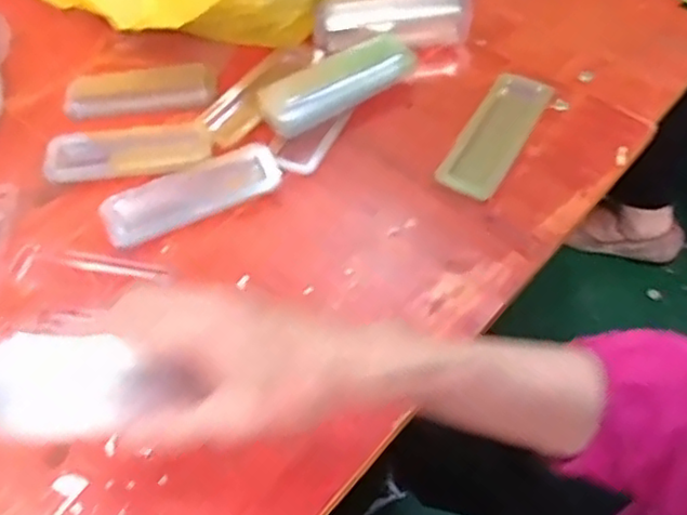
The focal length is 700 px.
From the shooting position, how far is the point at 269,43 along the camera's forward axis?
678 mm

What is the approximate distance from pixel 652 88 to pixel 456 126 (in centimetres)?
17.2

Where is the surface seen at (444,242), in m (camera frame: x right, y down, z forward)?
(0.074, -0.011, 0.528)

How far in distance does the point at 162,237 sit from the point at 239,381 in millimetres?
216

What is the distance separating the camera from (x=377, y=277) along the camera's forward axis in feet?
1.682

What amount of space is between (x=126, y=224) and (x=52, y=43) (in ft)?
0.940

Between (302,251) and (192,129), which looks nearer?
(302,251)

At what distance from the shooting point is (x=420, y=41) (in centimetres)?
64.7

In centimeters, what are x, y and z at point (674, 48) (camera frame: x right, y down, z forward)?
(29.4, -18.7, 65.1)

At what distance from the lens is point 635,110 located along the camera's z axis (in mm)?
602

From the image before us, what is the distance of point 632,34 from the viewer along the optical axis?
0.665 metres

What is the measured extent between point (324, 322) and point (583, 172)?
9.65 inches

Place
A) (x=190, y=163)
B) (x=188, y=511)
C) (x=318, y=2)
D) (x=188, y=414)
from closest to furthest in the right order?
(x=188, y=414) → (x=188, y=511) → (x=190, y=163) → (x=318, y=2)

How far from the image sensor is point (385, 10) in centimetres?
63.3

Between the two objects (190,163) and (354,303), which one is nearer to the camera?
(354,303)

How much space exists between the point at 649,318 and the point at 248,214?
0.988 meters

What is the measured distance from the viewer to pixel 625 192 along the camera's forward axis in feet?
5.363

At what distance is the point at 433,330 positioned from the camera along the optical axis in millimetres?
489

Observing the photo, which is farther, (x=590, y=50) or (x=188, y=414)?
(x=590, y=50)

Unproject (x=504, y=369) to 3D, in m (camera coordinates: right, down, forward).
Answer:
(0.083, 0.058, 0.370)

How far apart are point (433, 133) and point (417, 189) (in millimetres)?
65

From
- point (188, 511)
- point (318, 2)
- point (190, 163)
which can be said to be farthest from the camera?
point (318, 2)

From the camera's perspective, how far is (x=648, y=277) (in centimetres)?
131.2
